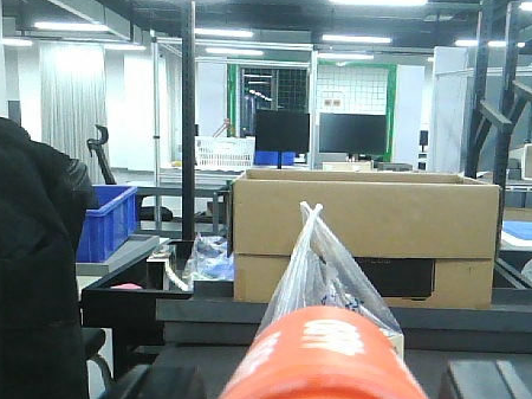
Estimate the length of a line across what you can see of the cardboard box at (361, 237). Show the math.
True span ≈ 43.9 cm
Edges: (233, 233), (494, 242)
Span in pixels = √((494 - 233)² + (242 - 233)²) = 261 px
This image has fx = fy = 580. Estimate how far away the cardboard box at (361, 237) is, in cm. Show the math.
Distance = focal length × true span / span in pixels = 580 × 43.9 / 261 = 97.6 cm
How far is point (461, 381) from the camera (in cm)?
9.3
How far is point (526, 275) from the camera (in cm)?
168.9
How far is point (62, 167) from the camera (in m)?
1.109
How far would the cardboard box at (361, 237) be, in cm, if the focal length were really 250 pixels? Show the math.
Distance = focal length × true span / span in pixels = 250 × 43.9 / 261 = 42.0 cm
